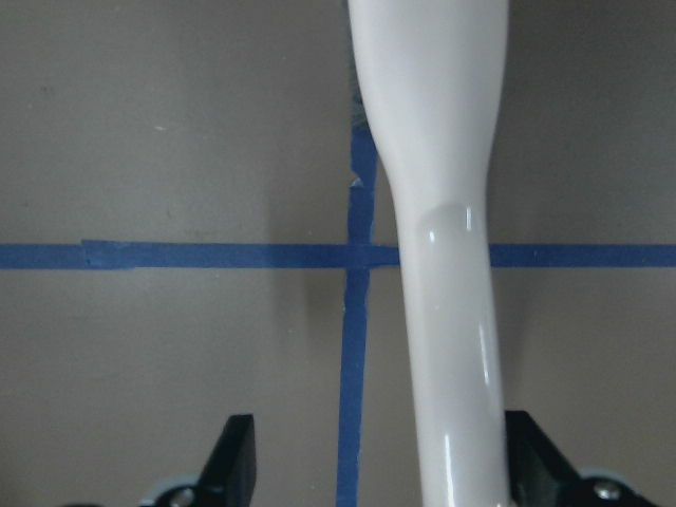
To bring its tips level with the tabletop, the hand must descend 4.7 centimeters.
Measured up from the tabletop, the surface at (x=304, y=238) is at 0.0 centimeters.
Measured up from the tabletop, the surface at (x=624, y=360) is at 0.0 centimeters.
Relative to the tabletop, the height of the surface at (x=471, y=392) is 6.7 centimeters.
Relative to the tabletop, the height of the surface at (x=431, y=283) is 5.9 centimeters.
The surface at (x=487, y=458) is 7.2 centimeters above the tabletop.
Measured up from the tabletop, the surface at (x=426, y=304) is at 5.9 centimeters.
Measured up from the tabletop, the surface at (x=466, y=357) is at 6.5 centimeters.
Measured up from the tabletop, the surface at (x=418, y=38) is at 5.5 centimeters.
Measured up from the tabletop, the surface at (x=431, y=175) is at 5.5 centimeters.
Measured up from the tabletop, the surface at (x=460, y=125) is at 5.4 centimeters.
